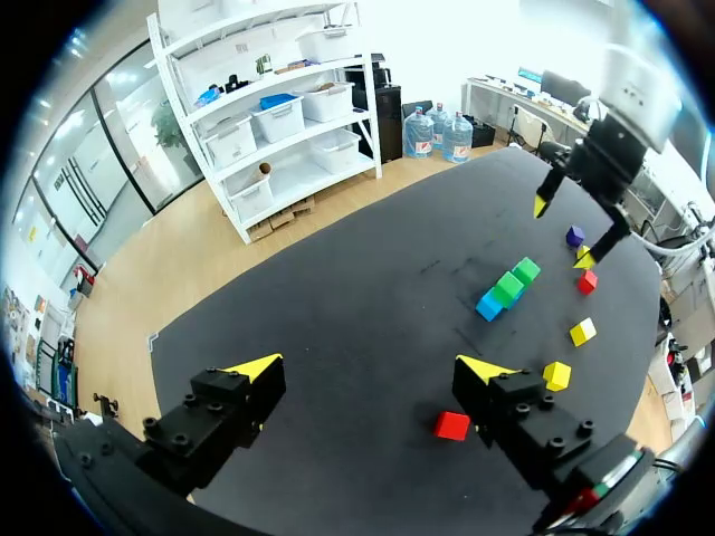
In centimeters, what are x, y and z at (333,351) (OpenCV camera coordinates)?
(-4.5, 10.2, 29.3)

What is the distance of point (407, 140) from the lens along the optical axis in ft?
5.904

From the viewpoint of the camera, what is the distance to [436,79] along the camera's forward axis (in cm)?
169.4

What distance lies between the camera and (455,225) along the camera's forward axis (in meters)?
0.406

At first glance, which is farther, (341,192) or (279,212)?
(341,192)

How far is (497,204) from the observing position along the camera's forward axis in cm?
43.2

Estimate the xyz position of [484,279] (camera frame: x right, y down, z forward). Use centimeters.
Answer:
(18.0, 1.0, 33.4)

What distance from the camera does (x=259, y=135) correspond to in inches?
45.54

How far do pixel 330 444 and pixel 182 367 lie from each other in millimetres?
274

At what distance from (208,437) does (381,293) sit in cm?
30.3

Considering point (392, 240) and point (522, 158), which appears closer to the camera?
point (392, 240)

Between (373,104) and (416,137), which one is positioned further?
(416,137)

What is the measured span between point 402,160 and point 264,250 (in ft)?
4.543

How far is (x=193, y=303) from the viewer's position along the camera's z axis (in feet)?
3.958

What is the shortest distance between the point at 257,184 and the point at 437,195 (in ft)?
3.852

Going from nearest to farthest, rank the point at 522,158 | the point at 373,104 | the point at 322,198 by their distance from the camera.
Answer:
the point at 522,158 → the point at 373,104 → the point at 322,198

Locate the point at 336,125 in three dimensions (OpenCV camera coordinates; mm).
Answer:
(-194, -919, 1251)

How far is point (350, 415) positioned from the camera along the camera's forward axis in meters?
0.243

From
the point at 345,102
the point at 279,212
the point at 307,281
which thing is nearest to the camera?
the point at 307,281

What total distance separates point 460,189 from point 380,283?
29.8cm

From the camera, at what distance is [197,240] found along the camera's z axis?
5.096ft

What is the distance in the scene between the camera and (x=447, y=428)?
0.200m

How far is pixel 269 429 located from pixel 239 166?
1.291 metres
